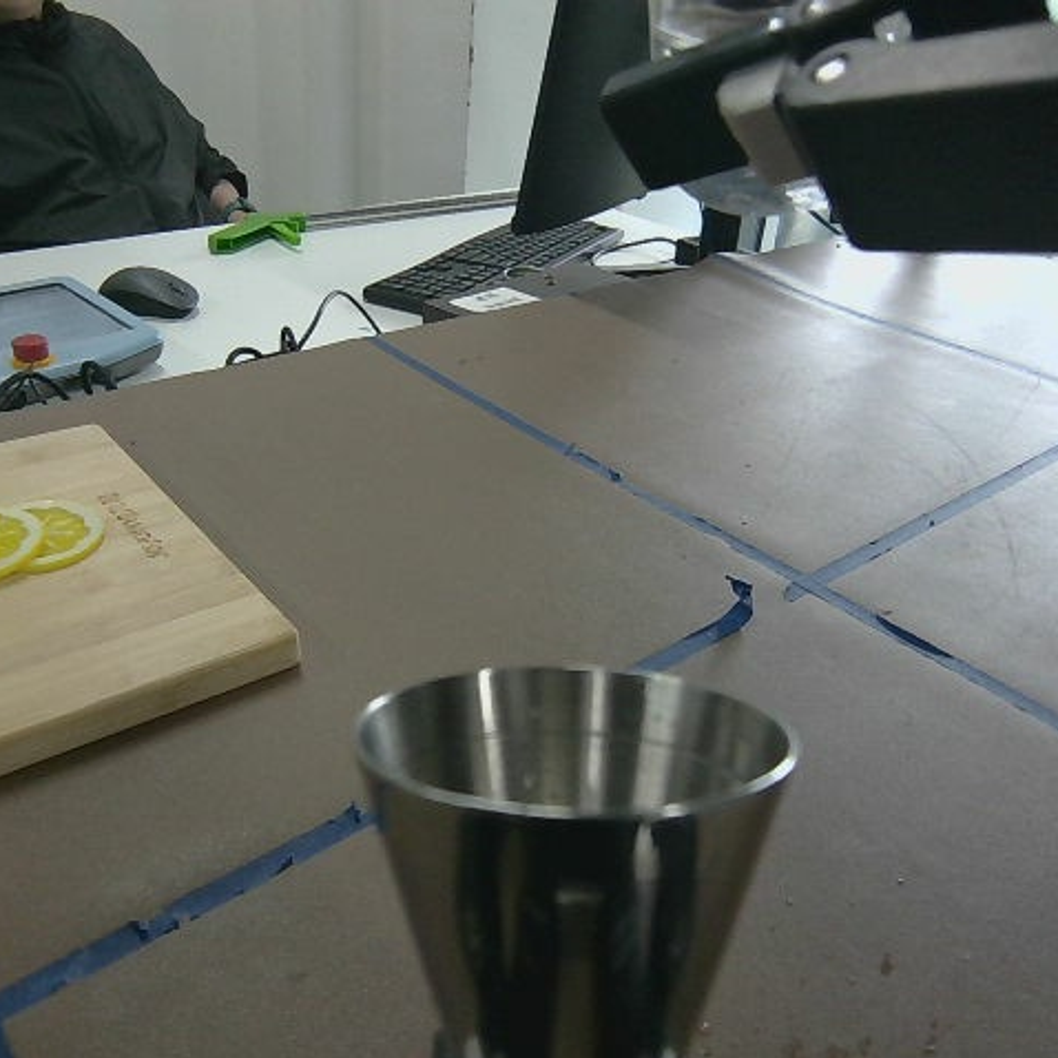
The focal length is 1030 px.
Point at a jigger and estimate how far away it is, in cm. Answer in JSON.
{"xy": [574, 817], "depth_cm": 12.2}
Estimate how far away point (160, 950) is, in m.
0.313
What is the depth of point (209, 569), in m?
0.462
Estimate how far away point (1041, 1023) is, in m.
0.308
